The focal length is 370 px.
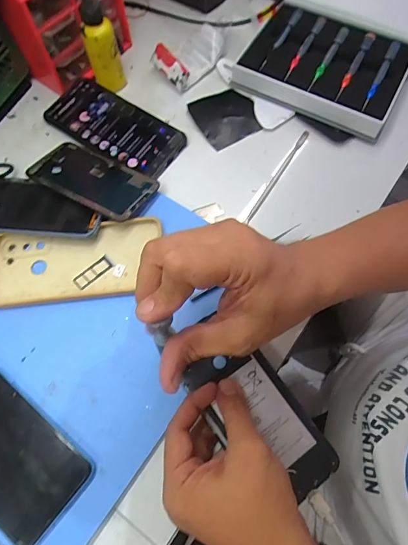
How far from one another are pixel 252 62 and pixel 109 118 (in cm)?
21.8

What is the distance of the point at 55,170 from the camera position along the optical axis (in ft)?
1.359

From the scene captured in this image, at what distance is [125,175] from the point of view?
408 millimetres

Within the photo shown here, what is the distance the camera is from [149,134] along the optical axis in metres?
0.435

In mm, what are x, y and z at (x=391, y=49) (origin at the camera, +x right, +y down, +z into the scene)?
(224, -266, 436)

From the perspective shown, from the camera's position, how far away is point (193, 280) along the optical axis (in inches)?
7.91

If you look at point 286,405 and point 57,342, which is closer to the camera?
point 286,405

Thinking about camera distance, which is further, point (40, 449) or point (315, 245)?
point (40, 449)

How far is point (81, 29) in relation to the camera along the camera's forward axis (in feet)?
1.350

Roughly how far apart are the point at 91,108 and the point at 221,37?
0.192m

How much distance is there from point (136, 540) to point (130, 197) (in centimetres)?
30.4

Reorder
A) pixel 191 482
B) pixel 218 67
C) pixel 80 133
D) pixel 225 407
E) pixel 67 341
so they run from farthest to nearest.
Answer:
pixel 218 67
pixel 80 133
pixel 67 341
pixel 225 407
pixel 191 482

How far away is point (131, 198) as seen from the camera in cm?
38.6

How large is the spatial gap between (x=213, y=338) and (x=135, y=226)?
0.609ft

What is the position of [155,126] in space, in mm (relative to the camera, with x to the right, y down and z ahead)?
(-57, -174, 440)

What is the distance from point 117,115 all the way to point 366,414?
422 mm

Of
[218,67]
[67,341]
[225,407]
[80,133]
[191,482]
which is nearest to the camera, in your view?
[191,482]

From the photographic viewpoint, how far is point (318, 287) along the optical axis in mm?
258

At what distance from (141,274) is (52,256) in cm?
18.4

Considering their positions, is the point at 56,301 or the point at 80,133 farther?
the point at 80,133

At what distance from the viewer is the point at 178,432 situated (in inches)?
11.14

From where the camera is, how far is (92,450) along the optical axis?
1.028 feet

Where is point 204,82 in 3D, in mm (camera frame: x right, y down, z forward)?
(1, -247, 479)
